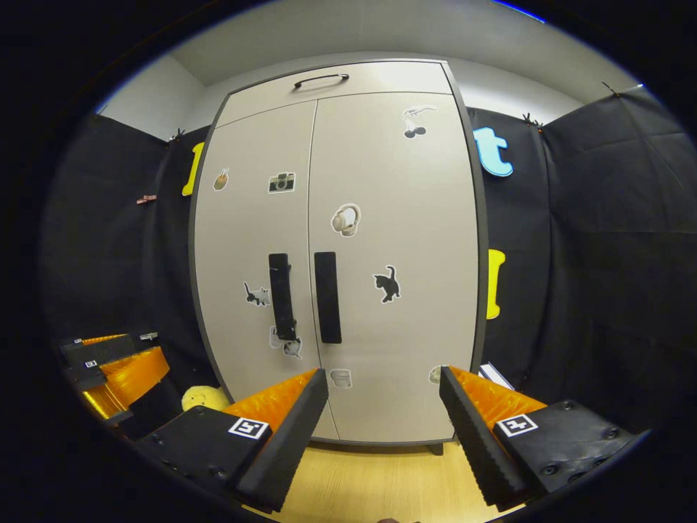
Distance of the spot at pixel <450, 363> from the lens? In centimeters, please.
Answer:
31.0
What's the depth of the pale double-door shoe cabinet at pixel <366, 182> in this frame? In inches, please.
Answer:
12.6
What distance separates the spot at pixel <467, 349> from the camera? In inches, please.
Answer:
11.9
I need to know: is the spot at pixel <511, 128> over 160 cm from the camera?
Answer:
no
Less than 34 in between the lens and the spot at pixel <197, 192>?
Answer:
yes
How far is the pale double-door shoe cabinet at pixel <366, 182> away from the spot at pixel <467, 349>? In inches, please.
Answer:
12.8
